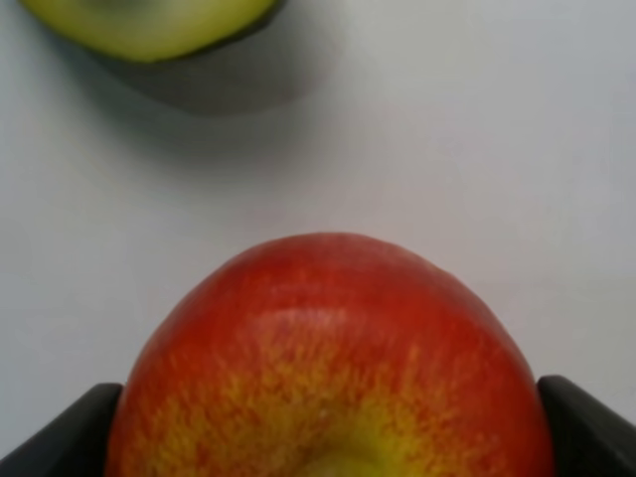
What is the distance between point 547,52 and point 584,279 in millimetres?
57

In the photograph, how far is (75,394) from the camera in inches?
6.37

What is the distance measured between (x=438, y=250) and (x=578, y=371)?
4.9 centimetres

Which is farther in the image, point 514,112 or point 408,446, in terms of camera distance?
point 514,112

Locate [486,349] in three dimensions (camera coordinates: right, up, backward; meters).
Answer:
(0.027, -0.017, -0.094)

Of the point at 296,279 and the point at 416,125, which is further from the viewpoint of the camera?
the point at 416,125

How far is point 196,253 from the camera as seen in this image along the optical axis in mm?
155

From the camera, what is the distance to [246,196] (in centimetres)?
15.3

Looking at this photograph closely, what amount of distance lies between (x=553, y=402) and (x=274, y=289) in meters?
0.055

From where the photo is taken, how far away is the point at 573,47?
14.5 centimetres

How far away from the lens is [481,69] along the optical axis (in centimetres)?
14.6

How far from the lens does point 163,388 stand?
90 mm

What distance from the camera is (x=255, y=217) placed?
15.3 centimetres

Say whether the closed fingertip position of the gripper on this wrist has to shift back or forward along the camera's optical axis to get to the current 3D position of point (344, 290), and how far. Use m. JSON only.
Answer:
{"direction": "back", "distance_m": 0.026}

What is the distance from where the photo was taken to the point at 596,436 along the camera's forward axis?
9.3cm

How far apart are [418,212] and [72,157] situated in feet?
0.291

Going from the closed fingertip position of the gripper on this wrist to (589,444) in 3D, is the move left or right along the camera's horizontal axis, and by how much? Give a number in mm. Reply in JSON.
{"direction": "right", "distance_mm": 38}

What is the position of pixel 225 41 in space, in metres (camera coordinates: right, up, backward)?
(-0.022, 0.049, -0.146)

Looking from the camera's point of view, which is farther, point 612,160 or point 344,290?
point 612,160

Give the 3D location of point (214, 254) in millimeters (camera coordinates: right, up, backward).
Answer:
(-26, -3, -155)

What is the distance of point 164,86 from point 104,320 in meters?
0.062

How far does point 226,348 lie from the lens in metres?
0.089

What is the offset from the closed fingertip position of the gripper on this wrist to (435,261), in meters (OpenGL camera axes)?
(0.026, 0.026, -0.034)

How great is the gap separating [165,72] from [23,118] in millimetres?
38

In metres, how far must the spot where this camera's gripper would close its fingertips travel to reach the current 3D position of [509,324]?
0.059
